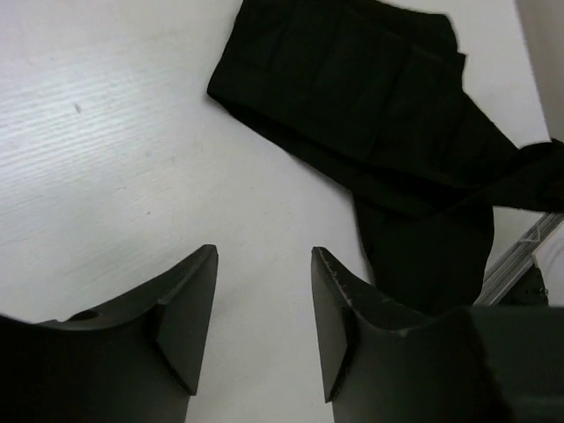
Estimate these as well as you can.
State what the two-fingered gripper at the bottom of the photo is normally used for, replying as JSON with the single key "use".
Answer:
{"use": "grasping and holding objects"}
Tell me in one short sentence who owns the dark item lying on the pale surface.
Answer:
The photo can't show who owns it.
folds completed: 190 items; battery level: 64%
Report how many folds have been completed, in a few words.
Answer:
190 items
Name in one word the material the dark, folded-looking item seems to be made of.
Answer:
Fabric
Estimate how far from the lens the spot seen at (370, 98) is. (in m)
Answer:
0.334
